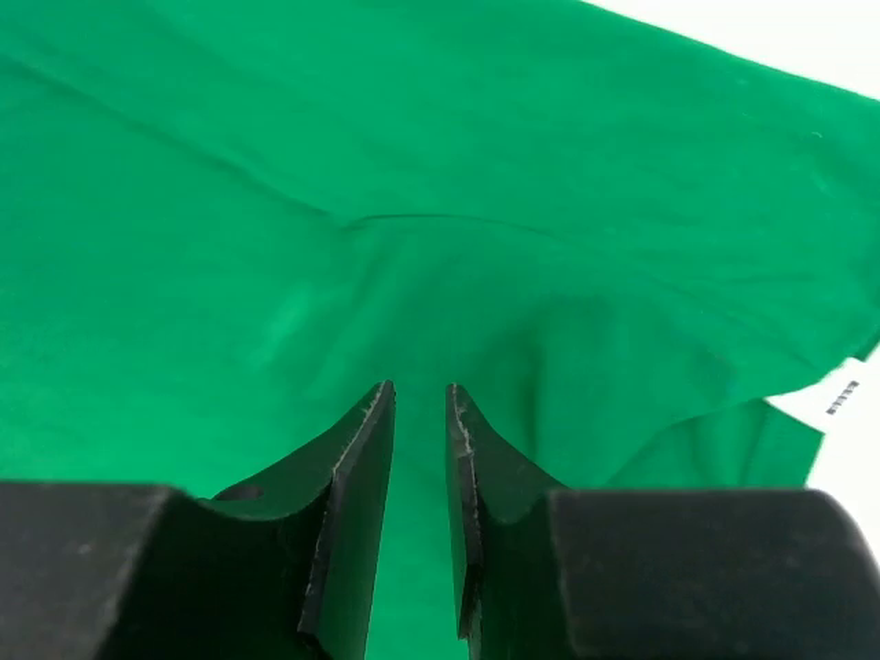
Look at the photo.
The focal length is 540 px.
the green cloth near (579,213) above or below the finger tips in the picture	above
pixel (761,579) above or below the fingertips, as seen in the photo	below
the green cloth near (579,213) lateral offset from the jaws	65 mm to the right
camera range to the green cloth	228 mm
